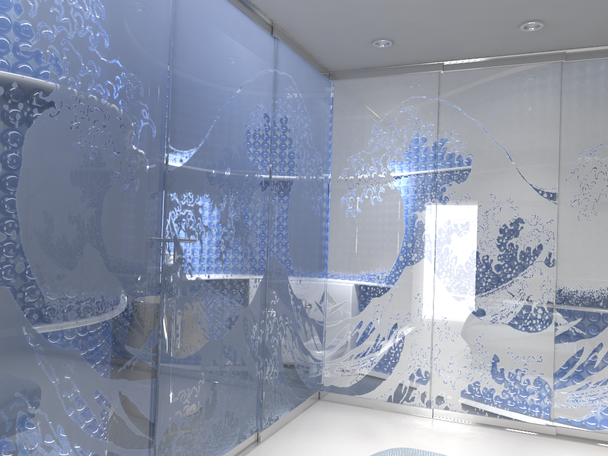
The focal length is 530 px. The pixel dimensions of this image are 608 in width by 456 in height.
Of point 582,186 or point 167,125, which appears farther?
point 582,186

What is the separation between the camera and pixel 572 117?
3763 mm

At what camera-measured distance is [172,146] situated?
255 cm

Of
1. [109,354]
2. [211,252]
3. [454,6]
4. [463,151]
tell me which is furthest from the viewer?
[463,151]

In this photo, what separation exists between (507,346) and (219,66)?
2.80 m

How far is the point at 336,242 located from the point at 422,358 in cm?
114

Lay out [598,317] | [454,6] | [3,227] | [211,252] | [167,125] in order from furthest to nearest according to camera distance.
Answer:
[598,317] → [454,6] → [211,252] → [167,125] → [3,227]

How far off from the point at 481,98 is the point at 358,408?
2.60 meters

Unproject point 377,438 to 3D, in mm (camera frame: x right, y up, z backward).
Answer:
(499, -1433, -3585)

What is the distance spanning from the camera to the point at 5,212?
177 centimetres

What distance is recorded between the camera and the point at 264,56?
3406 mm

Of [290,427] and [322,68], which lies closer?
[290,427]

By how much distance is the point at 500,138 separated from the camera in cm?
392

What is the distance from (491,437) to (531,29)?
2.76 meters

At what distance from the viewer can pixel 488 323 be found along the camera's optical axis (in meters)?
3.92

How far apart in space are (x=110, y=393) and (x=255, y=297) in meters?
1.26

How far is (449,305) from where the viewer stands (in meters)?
4.03

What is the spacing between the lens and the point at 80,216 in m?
2.07

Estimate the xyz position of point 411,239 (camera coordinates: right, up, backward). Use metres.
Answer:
(0.84, -0.09, -4.14)

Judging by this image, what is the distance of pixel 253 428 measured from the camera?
11.1 ft

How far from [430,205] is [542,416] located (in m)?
1.72

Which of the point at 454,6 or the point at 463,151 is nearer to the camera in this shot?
the point at 454,6

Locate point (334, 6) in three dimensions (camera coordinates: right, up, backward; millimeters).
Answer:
(185, 1337, -3183)
